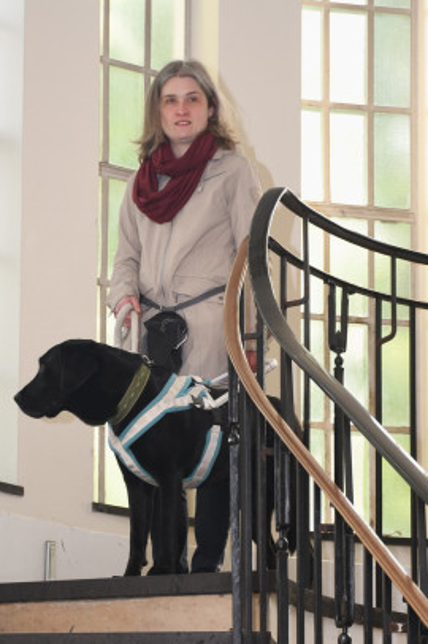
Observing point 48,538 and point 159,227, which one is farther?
point 48,538

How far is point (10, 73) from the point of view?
402 inches

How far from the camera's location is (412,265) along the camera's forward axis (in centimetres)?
1145

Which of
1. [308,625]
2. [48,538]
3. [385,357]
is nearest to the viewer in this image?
[308,625]

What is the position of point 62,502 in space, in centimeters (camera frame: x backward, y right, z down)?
(-981, -54, 64)

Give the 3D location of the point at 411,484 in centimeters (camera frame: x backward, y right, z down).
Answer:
(-413, 29, 24)

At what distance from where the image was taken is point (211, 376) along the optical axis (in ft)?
24.7

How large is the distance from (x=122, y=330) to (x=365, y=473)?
12.4ft

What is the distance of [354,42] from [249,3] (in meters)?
0.89

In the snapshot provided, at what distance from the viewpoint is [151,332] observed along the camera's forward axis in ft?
25.1

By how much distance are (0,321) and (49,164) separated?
2.02 ft

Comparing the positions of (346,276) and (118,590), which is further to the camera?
(346,276)

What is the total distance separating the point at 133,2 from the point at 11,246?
5.40 feet

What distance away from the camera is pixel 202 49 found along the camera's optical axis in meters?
11.2

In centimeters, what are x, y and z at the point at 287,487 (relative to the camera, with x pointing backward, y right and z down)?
(-527, 14, 32)

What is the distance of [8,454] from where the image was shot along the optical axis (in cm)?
976

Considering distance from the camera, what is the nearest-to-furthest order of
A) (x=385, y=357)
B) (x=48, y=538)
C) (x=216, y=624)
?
(x=216, y=624) → (x=48, y=538) → (x=385, y=357)

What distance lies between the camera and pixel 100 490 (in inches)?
411

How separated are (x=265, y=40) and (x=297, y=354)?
626 cm

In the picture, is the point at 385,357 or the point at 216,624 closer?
the point at 216,624

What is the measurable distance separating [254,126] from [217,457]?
4336 mm

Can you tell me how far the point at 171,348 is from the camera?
24.8 feet

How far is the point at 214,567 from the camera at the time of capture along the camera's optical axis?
6881 mm
